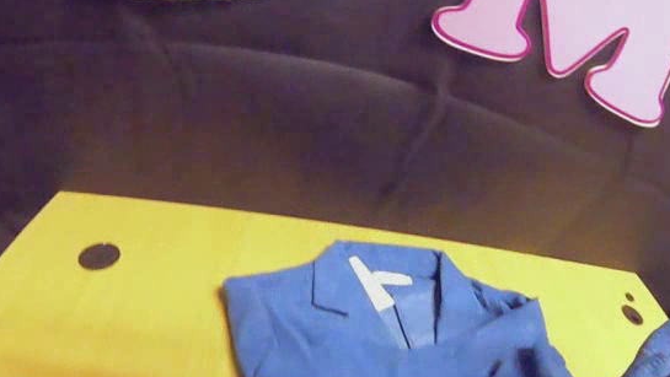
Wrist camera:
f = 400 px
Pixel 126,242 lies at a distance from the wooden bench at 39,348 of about 19.3 centimetres.
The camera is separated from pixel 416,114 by 46.3 centimetres.
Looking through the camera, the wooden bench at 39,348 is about 28.3 centimetres away.
